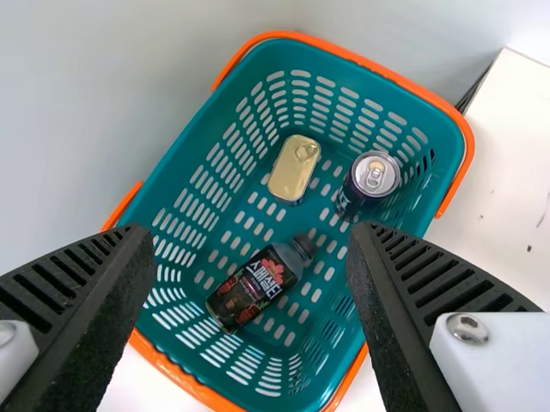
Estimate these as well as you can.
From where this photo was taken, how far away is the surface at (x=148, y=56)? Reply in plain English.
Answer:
That's 38.2 cm.
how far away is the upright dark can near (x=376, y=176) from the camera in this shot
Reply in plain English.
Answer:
37.8 cm, roughly.
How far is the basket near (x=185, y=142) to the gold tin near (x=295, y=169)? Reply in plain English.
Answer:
I get 18.9 cm.
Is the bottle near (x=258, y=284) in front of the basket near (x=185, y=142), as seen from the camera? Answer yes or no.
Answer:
No.
